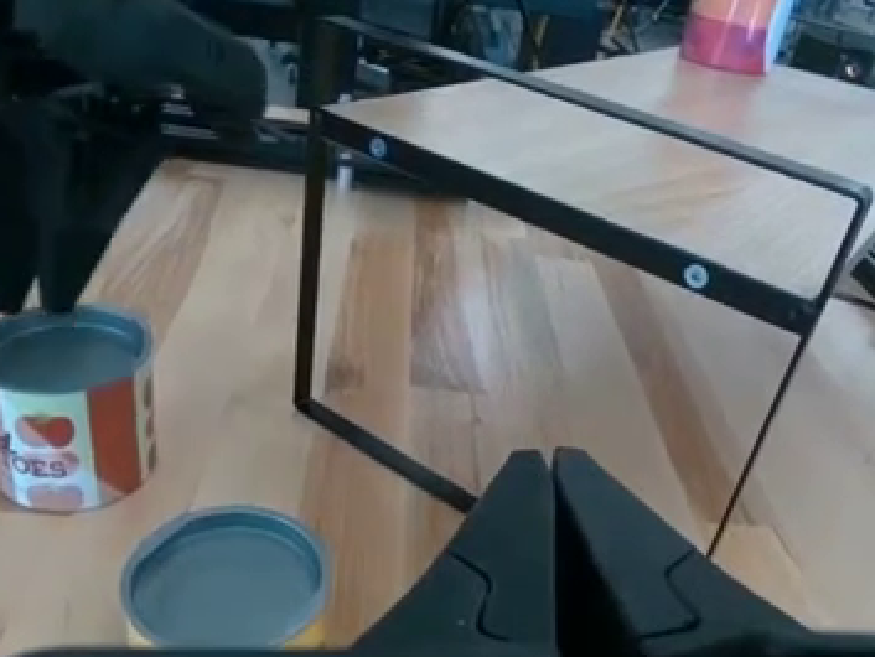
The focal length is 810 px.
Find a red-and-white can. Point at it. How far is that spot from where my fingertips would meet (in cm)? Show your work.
Where the fingertips would meet: pixel (534, 492), depth ≈ 10.9 cm
Red-and-white can: pixel (65, 412), depth ≈ 29.1 cm
Ahead = object depth - fingertip depth = 29.1 - 10.9 = 18.2 cm
Right of the fingertips ≈ -15.2 cm
Down from the fingertips ≈ 0.2 cm
Total distance = √(ahead² + right² + down²) = √(18.2² + (-15.2)² + 0.2²) = 23.7 cm
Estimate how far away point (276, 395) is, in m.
0.399
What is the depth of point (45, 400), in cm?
28.6
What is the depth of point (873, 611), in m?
0.333
